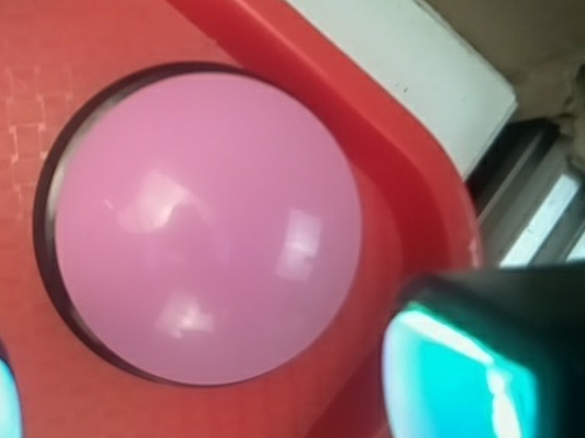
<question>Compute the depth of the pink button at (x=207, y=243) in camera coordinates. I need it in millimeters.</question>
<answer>109</answer>
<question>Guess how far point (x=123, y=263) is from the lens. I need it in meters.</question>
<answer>0.105</answer>
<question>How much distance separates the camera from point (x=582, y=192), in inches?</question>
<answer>6.8</answer>
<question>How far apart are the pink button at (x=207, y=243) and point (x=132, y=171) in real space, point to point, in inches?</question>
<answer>0.9</answer>
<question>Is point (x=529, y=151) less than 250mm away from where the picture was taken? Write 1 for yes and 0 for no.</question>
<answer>1</answer>
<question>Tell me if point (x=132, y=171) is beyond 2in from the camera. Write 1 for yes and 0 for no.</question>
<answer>1</answer>
